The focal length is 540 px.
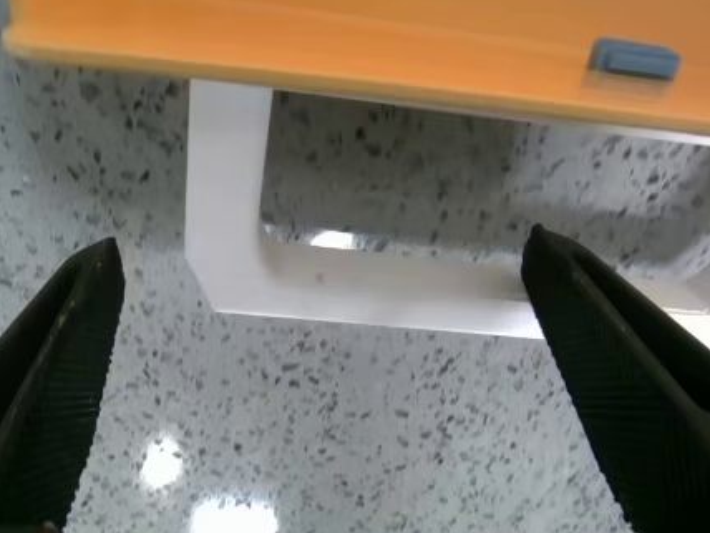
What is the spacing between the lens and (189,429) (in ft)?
0.565

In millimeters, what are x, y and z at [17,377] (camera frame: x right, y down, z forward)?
(-50, 17, 73)

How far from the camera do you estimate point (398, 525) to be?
0.698ft

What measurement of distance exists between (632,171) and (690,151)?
0.015 m

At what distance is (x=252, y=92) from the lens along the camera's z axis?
0.092m

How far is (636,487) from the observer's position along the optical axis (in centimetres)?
8.9

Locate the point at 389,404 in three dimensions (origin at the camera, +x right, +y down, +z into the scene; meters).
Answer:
(0.011, 0.046, 0.180)

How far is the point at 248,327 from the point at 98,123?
7.0cm

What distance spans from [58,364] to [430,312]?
0.079m

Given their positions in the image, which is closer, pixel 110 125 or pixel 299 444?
pixel 110 125

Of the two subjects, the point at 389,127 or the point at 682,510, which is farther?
the point at 389,127

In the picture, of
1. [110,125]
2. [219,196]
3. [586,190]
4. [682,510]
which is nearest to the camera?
[682,510]

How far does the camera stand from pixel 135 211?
0.133 metres

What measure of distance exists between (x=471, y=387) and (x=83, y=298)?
0.430ft

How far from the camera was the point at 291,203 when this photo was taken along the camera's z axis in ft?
0.460

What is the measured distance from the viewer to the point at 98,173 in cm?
12.7

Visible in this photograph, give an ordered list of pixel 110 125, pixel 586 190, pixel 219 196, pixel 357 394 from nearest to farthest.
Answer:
pixel 219 196, pixel 110 125, pixel 586 190, pixel 357 394

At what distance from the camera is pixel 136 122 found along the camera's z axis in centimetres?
12.3

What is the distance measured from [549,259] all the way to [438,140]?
0.144ft

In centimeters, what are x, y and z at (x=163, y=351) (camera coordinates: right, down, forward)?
(-5.8, 2.6, 15.5)

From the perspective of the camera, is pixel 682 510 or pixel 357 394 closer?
pixel 682 510

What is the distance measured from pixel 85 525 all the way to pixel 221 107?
0.175 metres

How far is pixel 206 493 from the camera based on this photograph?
0.617ft
